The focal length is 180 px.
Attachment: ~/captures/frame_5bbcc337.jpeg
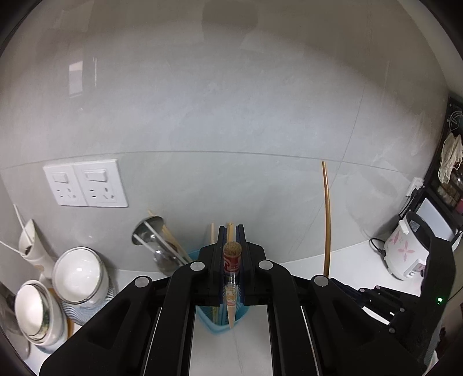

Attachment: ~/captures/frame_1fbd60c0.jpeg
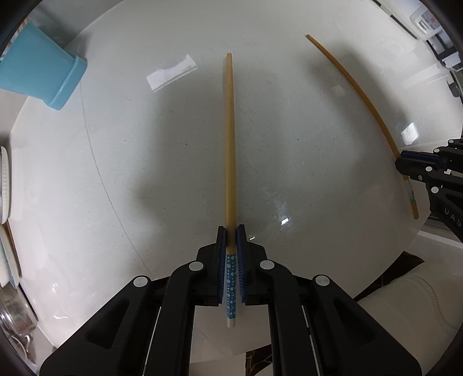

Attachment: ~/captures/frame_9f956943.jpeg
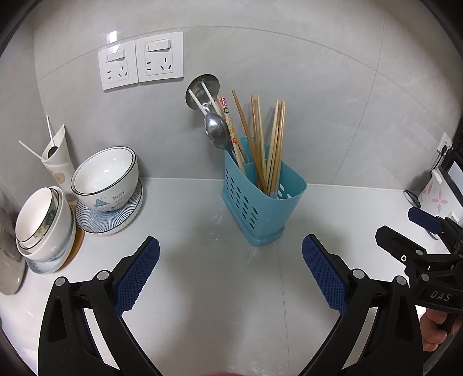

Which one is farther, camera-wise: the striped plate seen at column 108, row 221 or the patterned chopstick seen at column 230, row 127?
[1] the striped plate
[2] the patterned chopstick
1

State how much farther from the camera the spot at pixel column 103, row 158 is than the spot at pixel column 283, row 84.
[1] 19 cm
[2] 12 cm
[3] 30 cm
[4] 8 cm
4

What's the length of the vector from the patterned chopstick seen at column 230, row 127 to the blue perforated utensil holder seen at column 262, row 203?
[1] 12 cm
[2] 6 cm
1

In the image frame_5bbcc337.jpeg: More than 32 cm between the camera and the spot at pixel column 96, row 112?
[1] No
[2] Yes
1

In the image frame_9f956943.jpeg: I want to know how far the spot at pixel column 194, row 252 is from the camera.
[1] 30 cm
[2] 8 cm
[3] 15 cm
1

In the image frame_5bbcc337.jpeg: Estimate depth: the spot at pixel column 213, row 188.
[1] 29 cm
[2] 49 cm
1

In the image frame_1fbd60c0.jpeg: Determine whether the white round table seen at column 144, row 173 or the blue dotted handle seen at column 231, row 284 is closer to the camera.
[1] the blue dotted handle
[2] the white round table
1

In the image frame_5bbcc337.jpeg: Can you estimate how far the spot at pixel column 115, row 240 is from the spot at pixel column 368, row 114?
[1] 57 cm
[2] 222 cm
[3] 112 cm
1

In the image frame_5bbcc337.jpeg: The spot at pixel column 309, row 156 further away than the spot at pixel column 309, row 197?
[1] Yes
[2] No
2

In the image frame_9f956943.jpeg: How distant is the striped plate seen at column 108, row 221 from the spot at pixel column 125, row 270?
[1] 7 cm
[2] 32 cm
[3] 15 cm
2

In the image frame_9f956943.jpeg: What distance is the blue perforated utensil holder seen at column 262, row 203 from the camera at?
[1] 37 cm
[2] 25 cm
2

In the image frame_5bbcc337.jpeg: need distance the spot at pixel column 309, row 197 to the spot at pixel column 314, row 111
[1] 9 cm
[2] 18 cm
2

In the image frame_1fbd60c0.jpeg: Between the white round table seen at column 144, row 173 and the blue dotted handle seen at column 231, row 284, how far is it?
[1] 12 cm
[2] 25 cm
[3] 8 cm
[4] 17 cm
1

